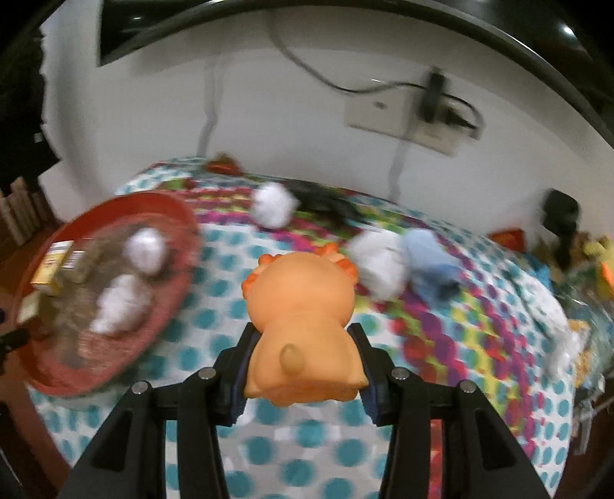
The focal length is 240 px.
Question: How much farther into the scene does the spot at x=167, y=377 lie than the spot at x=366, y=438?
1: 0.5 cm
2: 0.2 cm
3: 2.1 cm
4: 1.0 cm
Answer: 3

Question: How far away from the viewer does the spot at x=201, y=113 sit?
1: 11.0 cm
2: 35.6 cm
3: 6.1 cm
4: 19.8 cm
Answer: 2

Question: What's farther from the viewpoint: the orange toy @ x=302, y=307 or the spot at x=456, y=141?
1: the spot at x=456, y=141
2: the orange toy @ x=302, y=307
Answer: 1

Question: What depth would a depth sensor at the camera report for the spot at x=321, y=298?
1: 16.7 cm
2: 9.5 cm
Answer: 2

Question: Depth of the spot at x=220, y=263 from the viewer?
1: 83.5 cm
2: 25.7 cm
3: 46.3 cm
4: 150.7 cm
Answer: 2

